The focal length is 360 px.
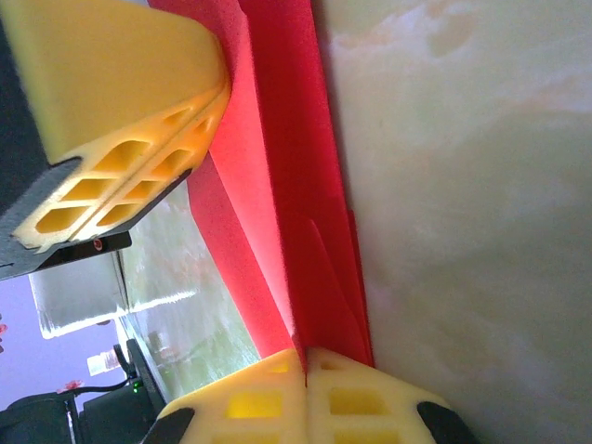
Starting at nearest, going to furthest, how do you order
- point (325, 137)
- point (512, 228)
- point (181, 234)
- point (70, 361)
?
point (512, 228) < point (325, 137) < point (181, 234) < point (70, 361)

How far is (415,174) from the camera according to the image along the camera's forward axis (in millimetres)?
62

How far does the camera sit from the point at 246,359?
146 millimetres

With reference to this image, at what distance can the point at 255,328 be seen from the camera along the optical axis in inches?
4.93

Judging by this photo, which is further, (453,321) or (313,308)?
(313,308)

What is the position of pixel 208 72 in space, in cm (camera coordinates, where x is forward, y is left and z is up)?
(7.8, 1.9, 3.2)

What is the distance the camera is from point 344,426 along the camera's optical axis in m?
0.06

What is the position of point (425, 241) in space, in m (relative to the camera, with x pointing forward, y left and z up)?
(0.063, -0.023, -0.003)

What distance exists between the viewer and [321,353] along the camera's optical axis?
84mm

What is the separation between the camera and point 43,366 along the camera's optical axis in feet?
2.92

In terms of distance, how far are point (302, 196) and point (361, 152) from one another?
0.02m

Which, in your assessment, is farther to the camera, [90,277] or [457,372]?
[90,277]

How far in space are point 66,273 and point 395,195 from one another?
1.420 feet

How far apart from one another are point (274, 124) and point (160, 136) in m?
0.03

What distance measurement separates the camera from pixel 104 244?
0.14 meters

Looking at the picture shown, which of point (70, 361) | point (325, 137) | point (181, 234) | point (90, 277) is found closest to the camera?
point (325, 137)

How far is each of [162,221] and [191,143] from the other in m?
0.14

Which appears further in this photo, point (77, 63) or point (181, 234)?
point (181, 234)

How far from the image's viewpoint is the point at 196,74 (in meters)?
0.08

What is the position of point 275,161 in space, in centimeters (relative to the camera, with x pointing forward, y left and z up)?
(8.1, 0.5, 1.4)

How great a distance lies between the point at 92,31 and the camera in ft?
0.22

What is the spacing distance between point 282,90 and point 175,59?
0.075ft

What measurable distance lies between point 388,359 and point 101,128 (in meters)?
0.07
